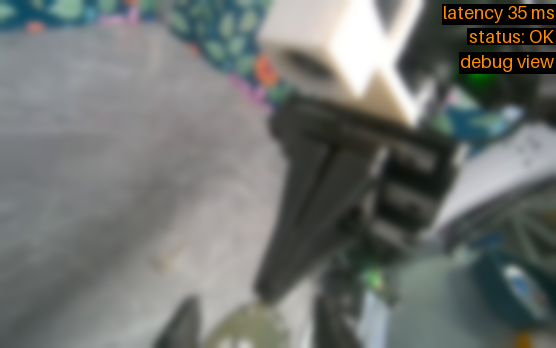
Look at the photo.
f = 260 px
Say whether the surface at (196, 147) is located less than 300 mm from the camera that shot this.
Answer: No.
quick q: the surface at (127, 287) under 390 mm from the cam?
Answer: Yes.
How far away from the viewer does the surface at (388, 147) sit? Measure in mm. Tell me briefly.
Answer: About 134 mm.
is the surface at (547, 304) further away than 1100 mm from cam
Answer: No.
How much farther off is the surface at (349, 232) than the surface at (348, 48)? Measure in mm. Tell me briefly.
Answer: The surface at (349, 232) is 86 mm farther back.
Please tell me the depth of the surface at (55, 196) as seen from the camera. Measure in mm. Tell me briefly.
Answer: It's roughly 319 mm from the lens.
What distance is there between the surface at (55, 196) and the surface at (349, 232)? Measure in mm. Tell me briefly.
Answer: It comes to 369 mm.
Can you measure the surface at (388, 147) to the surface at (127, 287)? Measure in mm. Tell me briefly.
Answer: Just about 322 mm.
